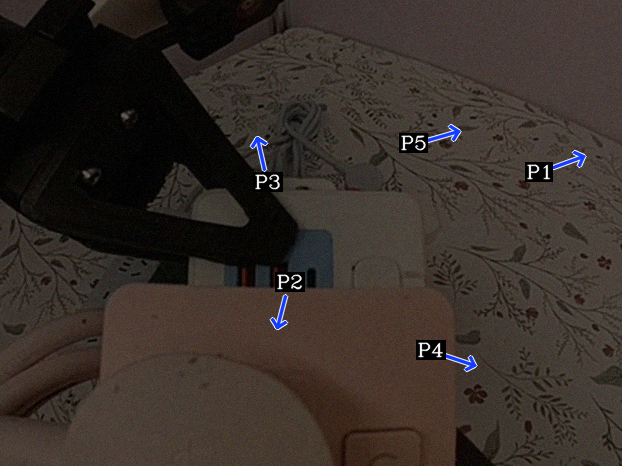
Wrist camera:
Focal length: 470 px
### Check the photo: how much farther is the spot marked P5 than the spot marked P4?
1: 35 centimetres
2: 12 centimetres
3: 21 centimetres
3

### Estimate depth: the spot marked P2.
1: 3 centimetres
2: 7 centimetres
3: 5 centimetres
2

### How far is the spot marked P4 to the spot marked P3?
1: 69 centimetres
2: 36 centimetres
2

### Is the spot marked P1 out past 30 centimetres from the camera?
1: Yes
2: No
1

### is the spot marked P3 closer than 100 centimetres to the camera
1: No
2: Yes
2

